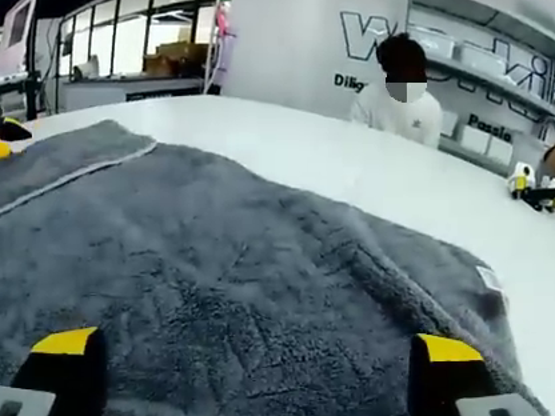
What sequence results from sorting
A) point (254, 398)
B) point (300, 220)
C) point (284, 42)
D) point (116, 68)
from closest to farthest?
point (254, 398), point (300, 220), point (284, 42), point (116, 68)

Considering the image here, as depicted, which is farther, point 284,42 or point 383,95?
point 284,42

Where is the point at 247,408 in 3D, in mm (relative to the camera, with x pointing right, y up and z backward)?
(-10, -79, -90)

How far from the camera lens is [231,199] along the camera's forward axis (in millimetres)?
239

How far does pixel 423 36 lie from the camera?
5.646 ft

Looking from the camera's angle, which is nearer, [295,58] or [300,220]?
[300,220]

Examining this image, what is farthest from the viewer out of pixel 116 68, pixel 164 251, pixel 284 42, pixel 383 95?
pixel 116 68

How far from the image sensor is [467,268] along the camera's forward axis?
0.201 meters

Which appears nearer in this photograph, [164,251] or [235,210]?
[164,251]

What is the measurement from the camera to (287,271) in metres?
0.170

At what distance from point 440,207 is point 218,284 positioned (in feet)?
1.050

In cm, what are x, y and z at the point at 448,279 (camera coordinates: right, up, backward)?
(13.4, -5.4, -18.5)

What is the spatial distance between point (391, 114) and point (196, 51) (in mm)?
2484

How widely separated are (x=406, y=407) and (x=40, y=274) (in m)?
0.208

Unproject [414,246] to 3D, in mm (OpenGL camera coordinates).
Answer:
(119, -32, -223)

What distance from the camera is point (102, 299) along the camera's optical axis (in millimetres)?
121

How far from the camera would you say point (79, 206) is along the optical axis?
0.630ft

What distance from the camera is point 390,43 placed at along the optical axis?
950mm

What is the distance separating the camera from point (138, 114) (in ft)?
1.966

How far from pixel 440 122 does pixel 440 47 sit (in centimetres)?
109.9

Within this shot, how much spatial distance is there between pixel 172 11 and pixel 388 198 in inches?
176.18

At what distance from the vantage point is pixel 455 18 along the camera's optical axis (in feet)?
5.561

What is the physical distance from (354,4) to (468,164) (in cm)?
218.3
